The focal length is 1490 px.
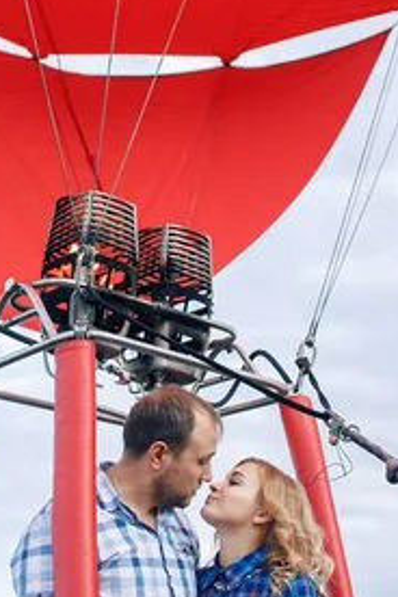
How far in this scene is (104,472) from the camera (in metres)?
2.43

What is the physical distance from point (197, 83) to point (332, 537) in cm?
257

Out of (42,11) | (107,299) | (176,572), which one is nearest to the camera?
(176,572)

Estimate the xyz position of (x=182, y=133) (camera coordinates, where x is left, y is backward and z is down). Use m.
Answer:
(0.06, -5.18, -0.58)

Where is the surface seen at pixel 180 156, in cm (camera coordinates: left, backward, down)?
(6, -511, -49)

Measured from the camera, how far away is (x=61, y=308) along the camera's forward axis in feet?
10.7

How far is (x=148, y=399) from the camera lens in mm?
2324

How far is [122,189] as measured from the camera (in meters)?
4.96

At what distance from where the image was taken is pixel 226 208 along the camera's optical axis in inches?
204

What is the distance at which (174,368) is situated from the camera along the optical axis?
3334 mm

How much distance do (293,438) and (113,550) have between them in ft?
2.92

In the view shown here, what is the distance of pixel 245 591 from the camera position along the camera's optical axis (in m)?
2.24

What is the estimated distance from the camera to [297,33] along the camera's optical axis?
5227 millimetres

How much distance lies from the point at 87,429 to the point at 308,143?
3.17 meters

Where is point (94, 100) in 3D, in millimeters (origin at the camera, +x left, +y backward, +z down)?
(360, -5081, -678)

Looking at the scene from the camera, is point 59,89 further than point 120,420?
Yes

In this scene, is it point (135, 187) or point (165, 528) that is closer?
point (165, 528)

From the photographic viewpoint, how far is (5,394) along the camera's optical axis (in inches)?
130

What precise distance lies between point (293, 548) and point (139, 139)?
304 cm

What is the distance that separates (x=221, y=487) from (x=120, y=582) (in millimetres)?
209

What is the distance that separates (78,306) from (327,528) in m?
0.66

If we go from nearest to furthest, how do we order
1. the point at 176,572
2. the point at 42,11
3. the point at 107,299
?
the point at 176,572, the point at 107,299, the point at 42,11
